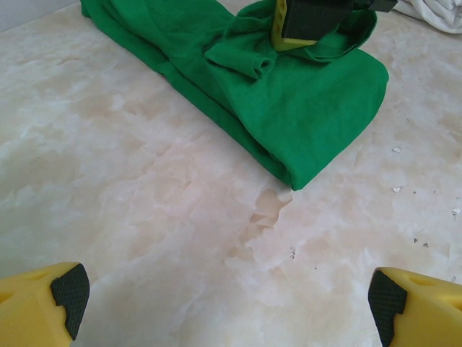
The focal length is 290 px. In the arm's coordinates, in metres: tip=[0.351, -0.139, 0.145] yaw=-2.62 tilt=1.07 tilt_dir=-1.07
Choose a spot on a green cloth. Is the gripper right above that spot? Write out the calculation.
Green cloth: at (294, 106)
Going straight down, the gripper lands at: (220, 330)
Gap right in the image ≈ 0.065 m
Gap up in the image ≈ 0.181 m
Image right, in the arm's axes = (cos(yaw), sin(yaw)) = (cos(-2.62), sin(-2.62)) = (-0.867, -0.498)
Image up, in the arm's axes = (-sin(yaw), cos(yaw)) = (0.498, -0.867)
Move = gap right * image right + gap up * image up = 0.065 * (-0.867, -0.498) + 0.181 * (0.498, -0.867) = (0.034, -0.189) m
New position = tip + move = (0.351, -0.139) + (0.034, -0.189) = (0.385, -0.328) m
Distance to move = sqrt(0.034^2 + (-0.189)^2) = 0.192 m
Lined up (within 0.02 m)? 0.192 >= 0.02, so no
